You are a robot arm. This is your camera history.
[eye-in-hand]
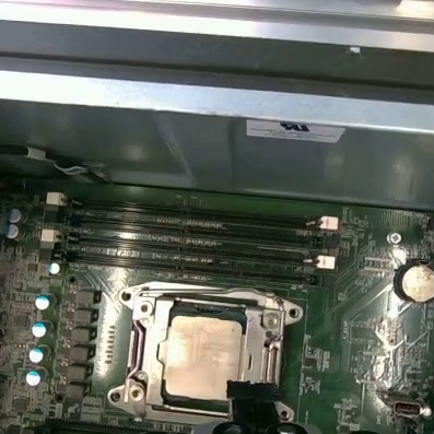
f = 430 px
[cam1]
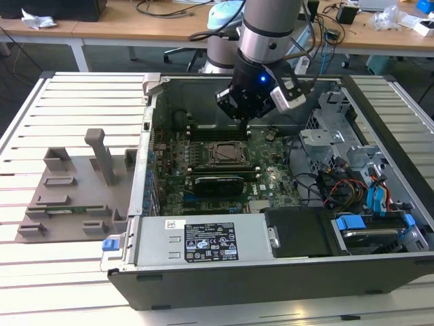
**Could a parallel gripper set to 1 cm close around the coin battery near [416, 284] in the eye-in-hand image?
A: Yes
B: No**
B

